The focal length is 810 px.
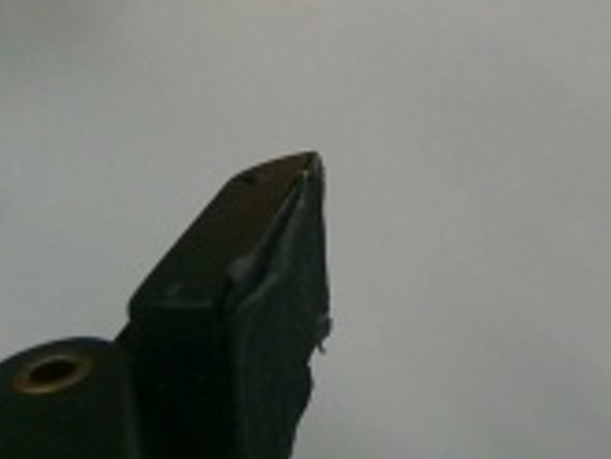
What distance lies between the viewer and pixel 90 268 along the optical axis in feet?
0.813

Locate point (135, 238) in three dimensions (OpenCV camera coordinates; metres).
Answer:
(-0.046, 0.002, 0.246)

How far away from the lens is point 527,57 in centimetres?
21.9

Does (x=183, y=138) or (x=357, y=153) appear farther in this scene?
(x=183, y=138)

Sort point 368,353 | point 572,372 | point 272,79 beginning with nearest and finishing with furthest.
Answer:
1. point 572,372
2. point 368,353
3. point 272,79

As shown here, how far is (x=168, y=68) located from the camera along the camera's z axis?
0.874 ft

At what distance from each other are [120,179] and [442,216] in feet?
0.330

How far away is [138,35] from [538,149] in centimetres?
14.1

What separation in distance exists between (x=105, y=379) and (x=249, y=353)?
0.038ft

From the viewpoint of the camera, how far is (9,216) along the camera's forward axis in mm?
266

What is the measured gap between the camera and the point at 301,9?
0.256m

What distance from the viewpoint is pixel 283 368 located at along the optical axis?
0.082 meters

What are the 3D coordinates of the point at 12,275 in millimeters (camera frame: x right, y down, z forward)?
(-81, 12, 257)

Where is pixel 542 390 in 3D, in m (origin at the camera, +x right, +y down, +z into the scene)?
(0.056, 0.038, 0.185)

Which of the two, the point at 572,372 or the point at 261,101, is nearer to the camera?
the point at 572,372

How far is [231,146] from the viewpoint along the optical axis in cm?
24.5

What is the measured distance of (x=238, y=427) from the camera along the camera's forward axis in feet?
0.241

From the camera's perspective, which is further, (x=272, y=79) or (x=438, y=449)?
(x=272, y=79)

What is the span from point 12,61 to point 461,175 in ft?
0.537

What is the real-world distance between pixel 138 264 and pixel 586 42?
0.140 m

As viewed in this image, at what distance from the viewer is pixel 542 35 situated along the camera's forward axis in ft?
0.721

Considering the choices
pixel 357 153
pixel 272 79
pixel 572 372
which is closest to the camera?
pixel 572 372

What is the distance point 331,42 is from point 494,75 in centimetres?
5.4
